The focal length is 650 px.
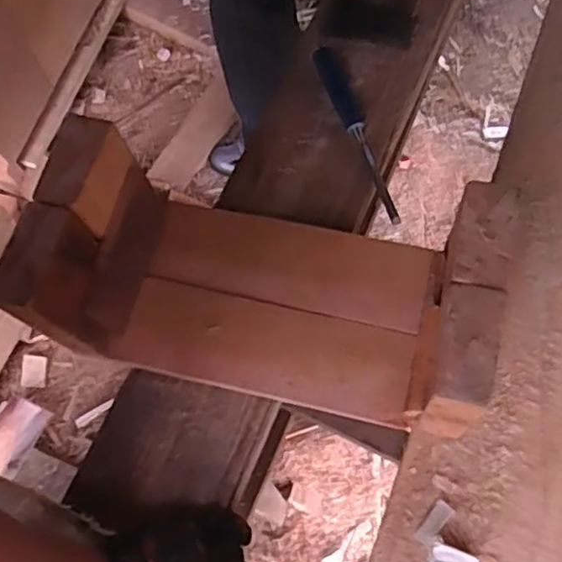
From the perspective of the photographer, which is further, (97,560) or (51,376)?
(51,376)

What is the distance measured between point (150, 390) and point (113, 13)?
1150 millimetres

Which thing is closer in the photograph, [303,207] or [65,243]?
[65,243]

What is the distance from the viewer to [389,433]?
65.4cm

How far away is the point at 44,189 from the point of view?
0.55m

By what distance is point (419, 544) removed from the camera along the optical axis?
0.59 metres

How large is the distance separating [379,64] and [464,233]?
1.098 ft

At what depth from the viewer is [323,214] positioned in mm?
727

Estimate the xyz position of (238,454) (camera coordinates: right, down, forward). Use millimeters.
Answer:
(-41, 169, 633)

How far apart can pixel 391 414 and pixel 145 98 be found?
1.14 meters

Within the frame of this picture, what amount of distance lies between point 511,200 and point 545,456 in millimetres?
261

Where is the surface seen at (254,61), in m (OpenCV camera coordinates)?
(-0.049, -0.414, 1.231)

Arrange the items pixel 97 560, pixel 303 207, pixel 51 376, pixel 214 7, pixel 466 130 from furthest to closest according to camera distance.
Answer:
pixel 466 130 → pixel 51 376 → pixel 214 7 → pixel 303 207 → pixel 97 560

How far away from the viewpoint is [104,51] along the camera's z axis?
1529 mm

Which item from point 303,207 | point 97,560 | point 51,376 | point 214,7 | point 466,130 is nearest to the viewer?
point 97,560

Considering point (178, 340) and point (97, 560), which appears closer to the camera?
point (97, 560)

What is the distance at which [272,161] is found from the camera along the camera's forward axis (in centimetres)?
73.4

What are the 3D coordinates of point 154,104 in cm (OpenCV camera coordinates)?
(-29.2, -40.7, 151.1)

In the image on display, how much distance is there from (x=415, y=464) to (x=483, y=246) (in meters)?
0.23

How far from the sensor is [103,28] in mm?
1488

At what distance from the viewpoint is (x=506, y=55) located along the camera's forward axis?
5.614 ft

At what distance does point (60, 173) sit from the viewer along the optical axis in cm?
55.8

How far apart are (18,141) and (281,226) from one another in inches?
33.49
